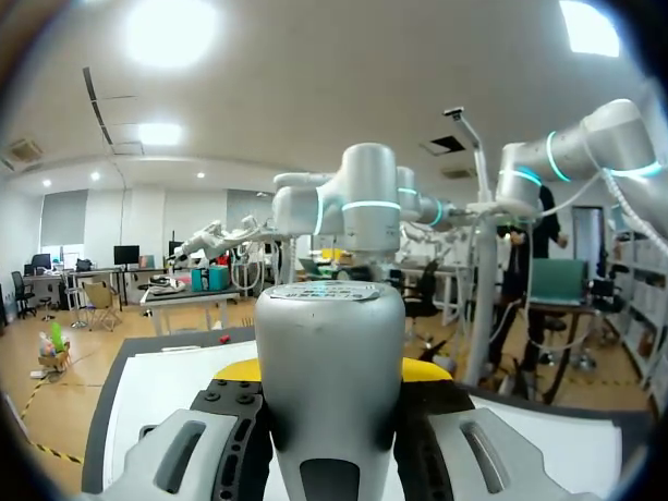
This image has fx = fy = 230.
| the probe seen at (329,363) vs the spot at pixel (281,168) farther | The spot at pixel (281,168). |
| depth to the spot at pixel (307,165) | 13.5 feet. |
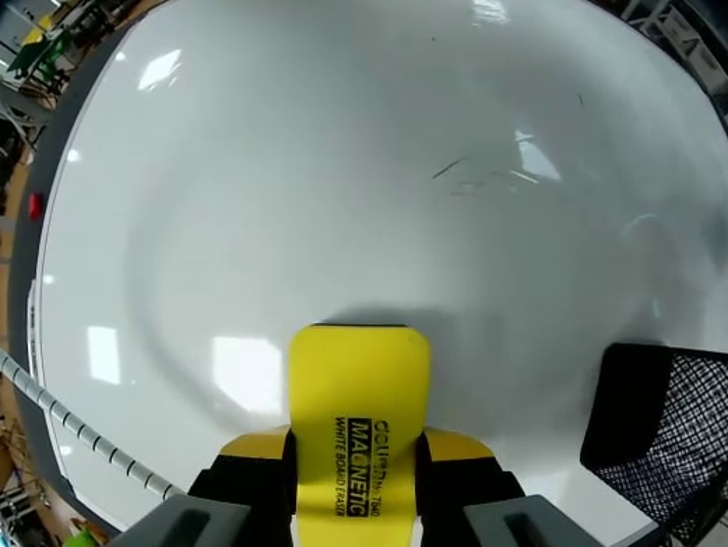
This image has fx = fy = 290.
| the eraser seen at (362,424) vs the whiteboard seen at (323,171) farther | The whiteboard. |
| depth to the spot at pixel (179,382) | 0.4 feet. |
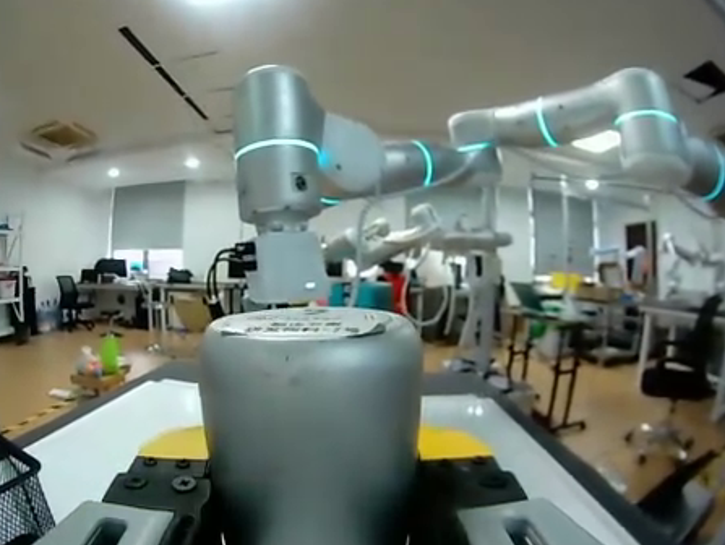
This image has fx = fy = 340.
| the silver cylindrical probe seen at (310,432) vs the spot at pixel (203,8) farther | The spot at pixel (203,8). |
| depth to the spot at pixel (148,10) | 4.6 feet. |
